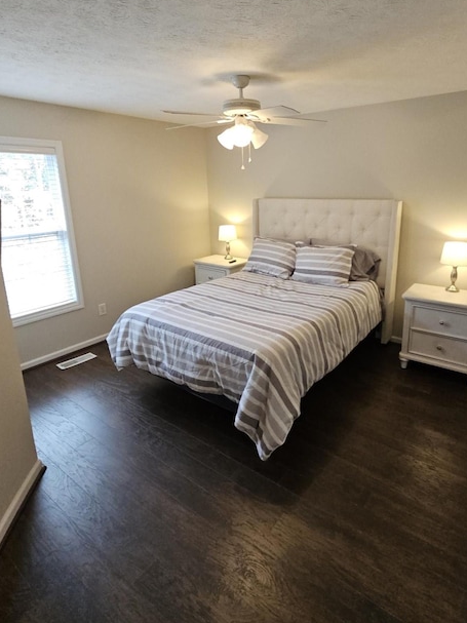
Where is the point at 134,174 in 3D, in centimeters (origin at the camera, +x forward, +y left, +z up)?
(388, 108, 155)

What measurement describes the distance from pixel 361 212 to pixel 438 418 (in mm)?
1975

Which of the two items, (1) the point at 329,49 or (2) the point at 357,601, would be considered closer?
(2) the point at 357,601

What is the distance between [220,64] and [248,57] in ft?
0.71

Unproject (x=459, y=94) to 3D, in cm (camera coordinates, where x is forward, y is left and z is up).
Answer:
(266, -191, 183)

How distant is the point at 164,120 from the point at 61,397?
3070 millimetres

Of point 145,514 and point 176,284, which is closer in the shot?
point 145,514

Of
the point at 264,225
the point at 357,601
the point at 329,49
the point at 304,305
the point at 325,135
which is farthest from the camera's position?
the point at 264,225

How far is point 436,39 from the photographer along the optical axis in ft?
5.34

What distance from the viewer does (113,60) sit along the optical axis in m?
2.03

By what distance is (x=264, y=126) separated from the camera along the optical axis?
12.6ft

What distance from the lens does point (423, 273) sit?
128 inches

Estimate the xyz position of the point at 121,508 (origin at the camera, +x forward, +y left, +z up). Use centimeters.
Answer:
(199, 56, -99)

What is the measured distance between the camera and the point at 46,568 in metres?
1.74

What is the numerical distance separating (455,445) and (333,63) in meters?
2.52

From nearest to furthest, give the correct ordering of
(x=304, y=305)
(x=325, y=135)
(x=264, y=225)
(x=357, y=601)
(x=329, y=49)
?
(x=357, y=601)
(x=329, y=49)
(x=304, y=305)
(x=325, y=135)
(x=264, y=225)

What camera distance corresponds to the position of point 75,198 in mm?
3469

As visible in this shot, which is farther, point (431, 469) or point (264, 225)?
point (264, 225)

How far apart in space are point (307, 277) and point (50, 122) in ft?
9.07

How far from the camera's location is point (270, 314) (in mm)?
2649

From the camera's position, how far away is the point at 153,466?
2.24m

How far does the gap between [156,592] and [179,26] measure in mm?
2498

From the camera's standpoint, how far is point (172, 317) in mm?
2643
